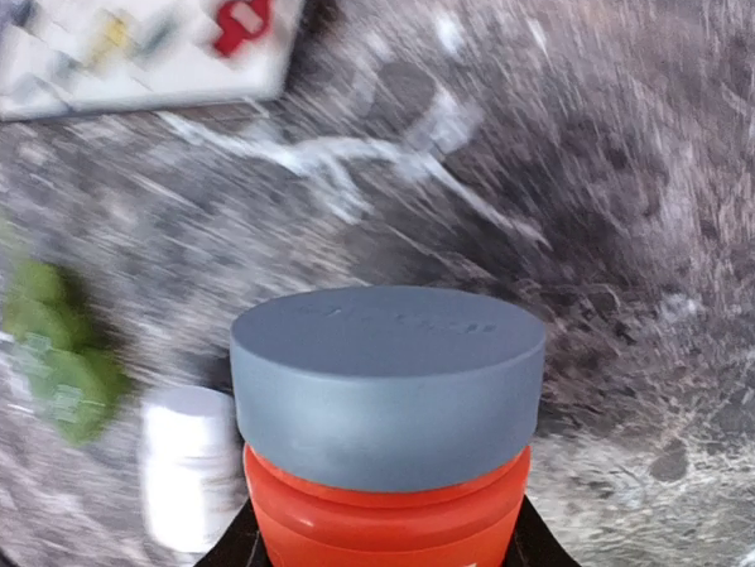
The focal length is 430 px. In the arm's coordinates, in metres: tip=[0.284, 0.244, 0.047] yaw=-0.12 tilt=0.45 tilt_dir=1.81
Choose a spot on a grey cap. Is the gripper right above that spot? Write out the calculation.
Grey cap: at (373, 389)
Where the gripper would land: (409, 418)
Offset right in the picture ~ 0.007 m, after correcting for the viewing angle (in raw pixels, the point is left of the landing spot)
Offset up in the picture ~ 0.037 m
Picture right, in the arm's axes = (cos(yaw), sin(yaw)) = (cos(-0.12), sin(-0.12)) = (0.993, -0.120)
Picture up, in the arm's axes = (-sin(yaw), cos(yaw)) = (0.120, 0.993)
Move = offset right * picture right + offset up * picture up = 0.007 * (0.993, -0.120) + 0.037 * (0.120, 0.993) = (0.011, 0.036) m
Goal = tip + move = (0.284, 0.244) + (0.011, 0.036) = (0.295, 0.280) m
Distance to move = sqrt(0.011**2 + 0.036**2) = 0.038 m
Lined up (within 0.02 m)? 0.038 >= 0.02, so no
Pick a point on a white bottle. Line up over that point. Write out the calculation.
White bottle: at (190, 453)
Where the gripper would land: (409, 418)
Offset right in the picture ~ -0.069 m
Offset up in the picture ~ -0.011 m
Picture right, in the arm's axes = (cos(yaw), sin(yaw)) = (cos(-0.12), sin(-0.12)) = (0.993, -0.120)
Picture up, in the arm's axes = (-sin(yaw), cos(yaw)) = (0.120, 0.993)
Move = offset right * picture right + offset up * picture up = -0.069 * (0.993, -0.120) + (-0.011) * (0.120, 0.993) = (-0.070, -0.003) m
Goal = tip + move = (0.284, 0.244) + (-0.070, -0.003) = (0.214, 0.241) m
Distance to move = sqrt((-0.070)**2 + (-0.003)**2) = 0.070 m
Already lined up (within 0.02 m)? 0.070 >= 0.02, so no
